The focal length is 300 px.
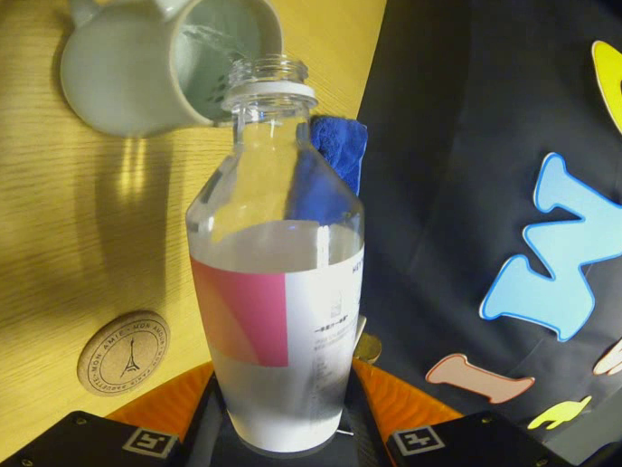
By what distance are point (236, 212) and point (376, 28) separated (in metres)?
0.507

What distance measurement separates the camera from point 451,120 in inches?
15.14

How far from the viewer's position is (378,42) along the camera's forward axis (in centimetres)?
38.4

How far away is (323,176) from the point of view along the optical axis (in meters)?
0.079

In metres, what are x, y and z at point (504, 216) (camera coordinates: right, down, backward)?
(0.316, -0.032, -0.393)

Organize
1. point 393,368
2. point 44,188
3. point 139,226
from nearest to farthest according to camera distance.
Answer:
point 44,188 < point 139,226 < point 393,368

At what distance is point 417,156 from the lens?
16.66 inches

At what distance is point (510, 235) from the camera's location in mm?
396

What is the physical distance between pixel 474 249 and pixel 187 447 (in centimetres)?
48.5

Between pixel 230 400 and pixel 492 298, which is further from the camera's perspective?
pixel 492 298

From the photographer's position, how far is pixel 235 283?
71mm

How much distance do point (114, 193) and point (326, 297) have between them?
0.150m

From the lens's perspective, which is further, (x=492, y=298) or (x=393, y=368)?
(x=393, y=368)

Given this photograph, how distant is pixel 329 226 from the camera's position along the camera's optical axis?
7.4 cm

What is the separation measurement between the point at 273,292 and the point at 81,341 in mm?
189

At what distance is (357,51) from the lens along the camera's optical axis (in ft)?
1.142

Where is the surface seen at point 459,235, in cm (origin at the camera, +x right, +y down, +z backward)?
(24.6, 0.3, -43.2)

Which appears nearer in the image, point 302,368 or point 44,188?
point 302,368

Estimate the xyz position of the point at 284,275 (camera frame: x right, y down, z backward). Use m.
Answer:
(-0.006, 0.012, -0.070)

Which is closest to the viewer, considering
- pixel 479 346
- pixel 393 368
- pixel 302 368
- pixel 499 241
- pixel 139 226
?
pixel 302 368

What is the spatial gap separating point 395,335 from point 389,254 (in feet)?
0.645

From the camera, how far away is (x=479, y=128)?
1.216ft

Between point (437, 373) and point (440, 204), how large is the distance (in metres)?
0.415
